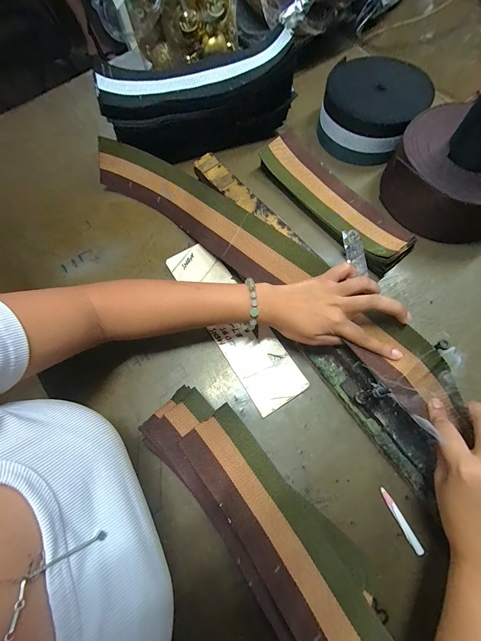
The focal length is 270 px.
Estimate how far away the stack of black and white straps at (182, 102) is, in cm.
45.3
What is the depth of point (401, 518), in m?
0.303
